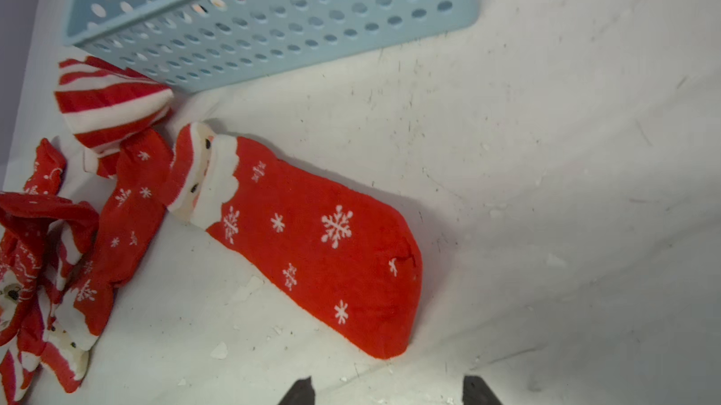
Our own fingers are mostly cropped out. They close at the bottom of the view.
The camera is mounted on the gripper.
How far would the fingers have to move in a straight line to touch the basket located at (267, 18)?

Close to 20.0 cm.

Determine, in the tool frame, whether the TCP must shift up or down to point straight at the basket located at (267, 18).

Go up.

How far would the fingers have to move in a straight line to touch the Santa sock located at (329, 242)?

Close to 11.1 cm.

